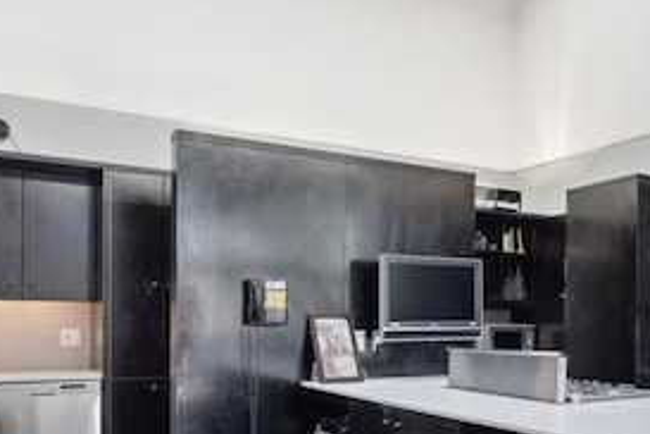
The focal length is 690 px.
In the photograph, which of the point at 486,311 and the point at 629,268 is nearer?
the point at 629,268

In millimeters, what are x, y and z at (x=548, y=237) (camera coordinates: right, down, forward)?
(2104, 179, 6221)

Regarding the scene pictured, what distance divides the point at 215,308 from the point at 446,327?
1.54 metres

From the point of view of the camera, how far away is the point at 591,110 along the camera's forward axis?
5.96 m

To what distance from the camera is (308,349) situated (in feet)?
14.1

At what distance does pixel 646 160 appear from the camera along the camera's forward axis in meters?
5.31

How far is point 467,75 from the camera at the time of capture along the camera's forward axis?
22.5ft

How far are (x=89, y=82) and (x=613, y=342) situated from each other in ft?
13.6

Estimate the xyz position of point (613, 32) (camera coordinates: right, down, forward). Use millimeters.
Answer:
(2476, -1585, 5773)

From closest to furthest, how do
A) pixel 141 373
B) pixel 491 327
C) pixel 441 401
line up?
pixel 441 401, pixel 141 373, pixel 491 327

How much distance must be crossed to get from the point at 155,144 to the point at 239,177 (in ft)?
4.74

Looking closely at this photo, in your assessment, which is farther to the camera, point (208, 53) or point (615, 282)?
point (208, 53)

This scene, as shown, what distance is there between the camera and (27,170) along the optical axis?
17.0 ft

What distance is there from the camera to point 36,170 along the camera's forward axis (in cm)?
520

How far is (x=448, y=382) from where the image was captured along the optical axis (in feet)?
12.1

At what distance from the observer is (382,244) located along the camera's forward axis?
4624mm

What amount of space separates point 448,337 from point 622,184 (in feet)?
5.56

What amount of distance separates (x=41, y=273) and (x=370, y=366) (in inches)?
90.0

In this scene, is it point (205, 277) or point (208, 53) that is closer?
point (205, 277)

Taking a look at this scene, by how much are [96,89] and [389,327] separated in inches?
105

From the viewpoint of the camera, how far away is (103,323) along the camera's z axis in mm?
4960

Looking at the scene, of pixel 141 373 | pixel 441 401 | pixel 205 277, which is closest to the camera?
pixel 441 401

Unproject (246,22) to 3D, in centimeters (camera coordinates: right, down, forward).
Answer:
(-54, -149, 599)
